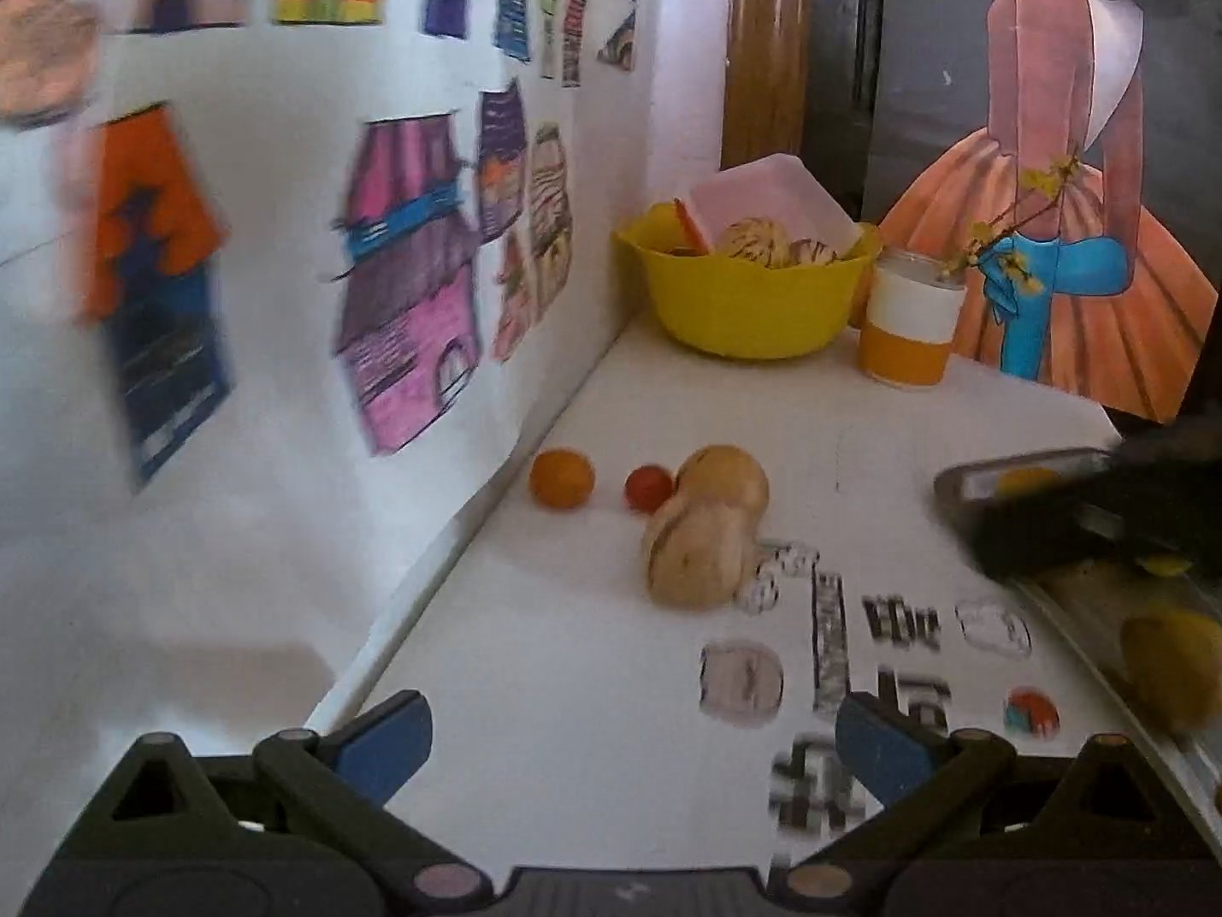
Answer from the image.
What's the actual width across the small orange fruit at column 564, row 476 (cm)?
3.2 cm.
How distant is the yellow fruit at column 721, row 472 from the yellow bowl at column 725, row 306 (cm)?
20.3 cm.
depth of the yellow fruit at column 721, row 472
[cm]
29.7 cm.
